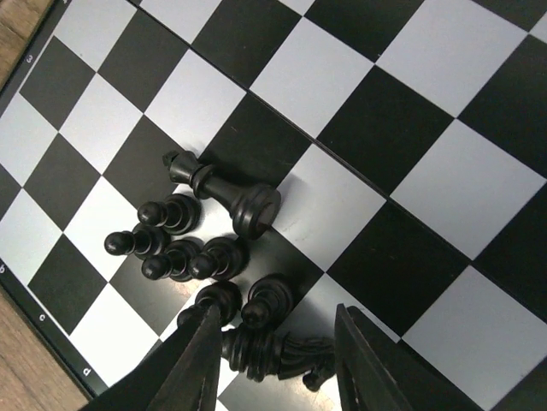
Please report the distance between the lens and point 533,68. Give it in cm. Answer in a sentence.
I'd estimate 9.9 centimeters.

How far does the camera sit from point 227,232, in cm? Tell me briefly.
Close to 12.3 centimeters.

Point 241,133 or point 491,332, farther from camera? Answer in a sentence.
Point 241,133 is deeper.

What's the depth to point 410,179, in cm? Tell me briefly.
Close to 10.7 centimeters.

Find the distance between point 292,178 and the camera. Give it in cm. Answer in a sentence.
I'd say 11.7 centimeters.

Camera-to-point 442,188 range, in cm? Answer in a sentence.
Point 442,188 sits about 10.5 centimeters away.

